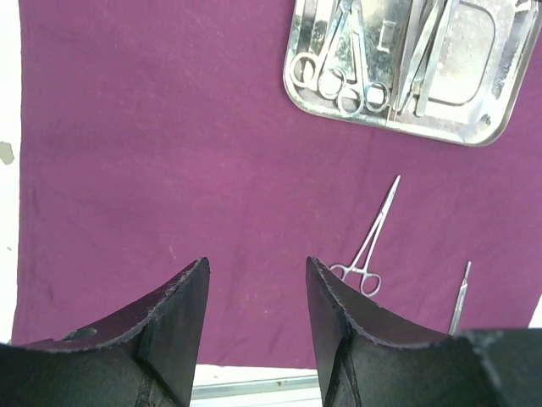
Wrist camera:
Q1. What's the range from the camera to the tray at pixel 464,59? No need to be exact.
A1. 32 centimeters

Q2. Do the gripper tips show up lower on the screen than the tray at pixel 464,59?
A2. Yes

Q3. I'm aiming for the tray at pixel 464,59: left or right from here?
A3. Right

